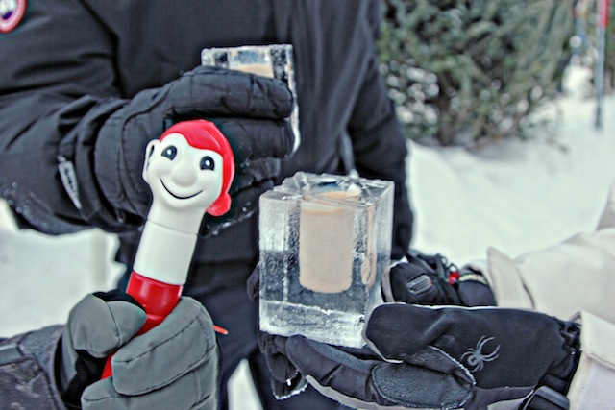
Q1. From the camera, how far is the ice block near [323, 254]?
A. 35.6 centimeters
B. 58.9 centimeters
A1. B

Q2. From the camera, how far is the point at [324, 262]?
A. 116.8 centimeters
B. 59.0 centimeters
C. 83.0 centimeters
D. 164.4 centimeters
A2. B

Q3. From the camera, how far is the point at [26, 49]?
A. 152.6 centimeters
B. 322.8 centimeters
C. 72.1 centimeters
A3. C

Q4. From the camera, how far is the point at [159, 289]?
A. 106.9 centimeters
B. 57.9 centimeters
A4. B

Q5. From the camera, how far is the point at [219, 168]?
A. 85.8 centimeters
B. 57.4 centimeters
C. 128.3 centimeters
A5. B

